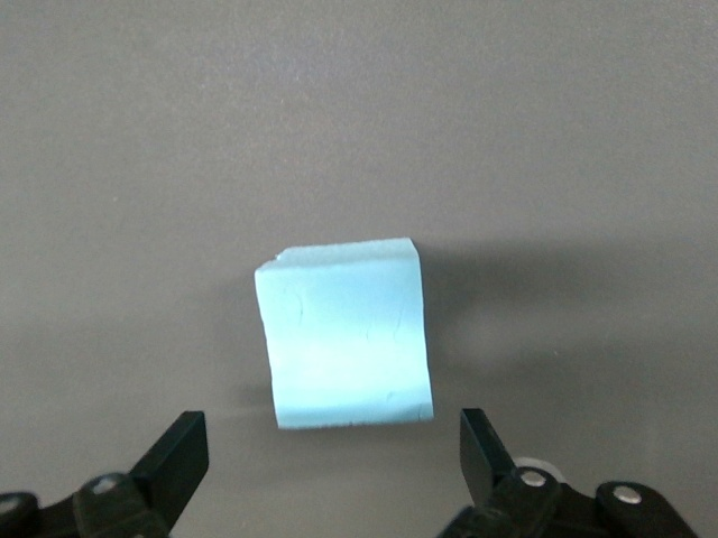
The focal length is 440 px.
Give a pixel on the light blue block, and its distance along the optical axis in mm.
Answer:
(346, 336), 155 mm

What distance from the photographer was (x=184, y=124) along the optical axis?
0.201 meters

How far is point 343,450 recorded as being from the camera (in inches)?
9.01

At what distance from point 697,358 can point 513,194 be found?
0.400 ft

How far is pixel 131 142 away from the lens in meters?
0.204

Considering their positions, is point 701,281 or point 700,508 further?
point 700,508

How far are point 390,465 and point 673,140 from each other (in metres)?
0.206

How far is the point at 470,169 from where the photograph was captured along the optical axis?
19.8 cm

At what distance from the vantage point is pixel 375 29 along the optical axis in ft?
0.621

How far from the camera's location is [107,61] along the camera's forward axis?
0.648ft

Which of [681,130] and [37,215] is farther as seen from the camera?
[37,215]

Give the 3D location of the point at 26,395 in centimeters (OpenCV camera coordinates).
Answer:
(-18.1, 6.6, 23.3)

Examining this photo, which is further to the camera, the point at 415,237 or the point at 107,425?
the point at 107,425

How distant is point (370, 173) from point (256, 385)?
0.399 ft

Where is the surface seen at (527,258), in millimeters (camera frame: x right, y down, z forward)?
(78, -7, 205)

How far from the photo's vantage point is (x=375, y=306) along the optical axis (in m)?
0.152

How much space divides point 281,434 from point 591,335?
0.165 meters

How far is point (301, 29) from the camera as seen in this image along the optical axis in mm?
191
